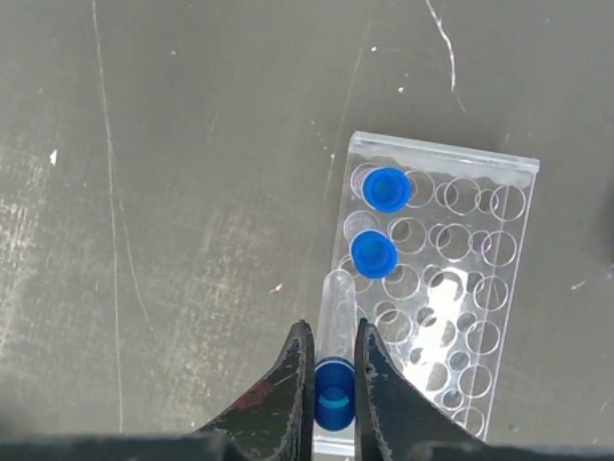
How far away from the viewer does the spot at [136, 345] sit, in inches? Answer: Depth: 9.7 in.
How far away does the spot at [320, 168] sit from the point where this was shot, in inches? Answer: Somewhere near 9.4 in.
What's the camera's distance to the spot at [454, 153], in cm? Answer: I'd say 23.7 cm.
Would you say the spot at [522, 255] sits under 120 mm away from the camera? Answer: No
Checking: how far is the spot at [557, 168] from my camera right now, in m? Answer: I'd estimate 0.237 m.
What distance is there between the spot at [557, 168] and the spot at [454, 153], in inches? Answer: ~2.0 in
